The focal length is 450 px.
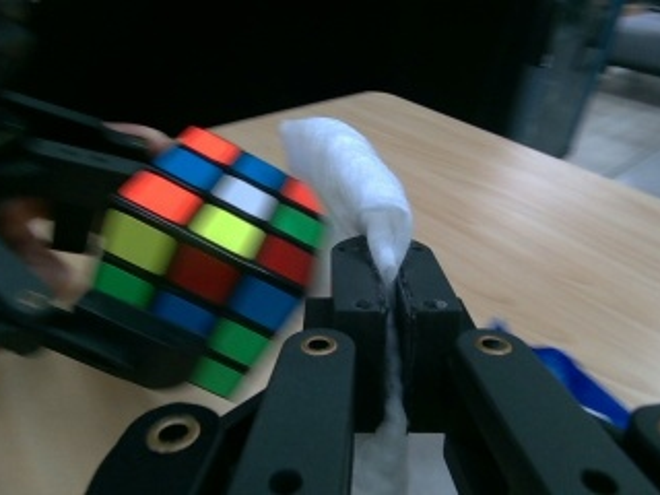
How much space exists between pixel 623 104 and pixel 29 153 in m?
3.190

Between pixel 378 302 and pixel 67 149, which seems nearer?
pixel 378 302

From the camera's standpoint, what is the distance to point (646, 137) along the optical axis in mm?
2212

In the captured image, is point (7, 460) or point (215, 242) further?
point (7, 460)

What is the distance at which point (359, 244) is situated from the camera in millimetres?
103

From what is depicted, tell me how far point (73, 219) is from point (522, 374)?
18.0 cm

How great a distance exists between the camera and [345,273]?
8.9 centimetres

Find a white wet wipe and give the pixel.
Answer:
[359, 190]

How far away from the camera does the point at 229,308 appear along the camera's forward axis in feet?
0.415

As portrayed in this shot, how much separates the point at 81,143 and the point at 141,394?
129 millimetres

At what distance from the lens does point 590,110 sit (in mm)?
2495

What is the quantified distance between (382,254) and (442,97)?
1474mm

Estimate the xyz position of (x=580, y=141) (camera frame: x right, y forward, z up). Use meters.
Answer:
(1.208, 2.118, 0.512)

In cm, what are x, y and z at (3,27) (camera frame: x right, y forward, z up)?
(-9.5, 13.1, 6.4)

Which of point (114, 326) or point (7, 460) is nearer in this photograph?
point (114, 326)

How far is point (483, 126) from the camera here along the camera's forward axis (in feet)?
4.681

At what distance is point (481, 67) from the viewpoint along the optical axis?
1.339m

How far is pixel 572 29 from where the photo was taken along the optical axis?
1.449 m
